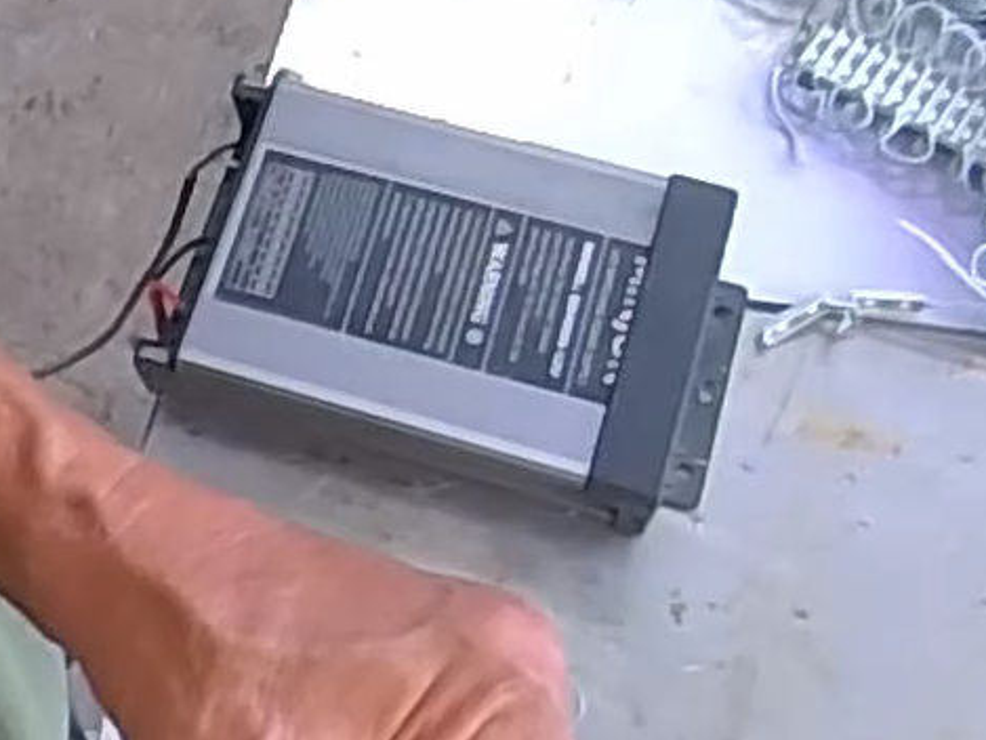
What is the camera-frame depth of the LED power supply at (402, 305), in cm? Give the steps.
Opposite edges: (151, 292), (717, 440)
Real span parallel to the image plane ≈ 19.9 cm
Span in pixels = √((717 - 151)² + (440 - 292)²) = 585 px
Focal length ≈ 1470 px
Depth = focal length × real span / span in pixels = 1470 × 19.9 / 585 = 50.0 cm
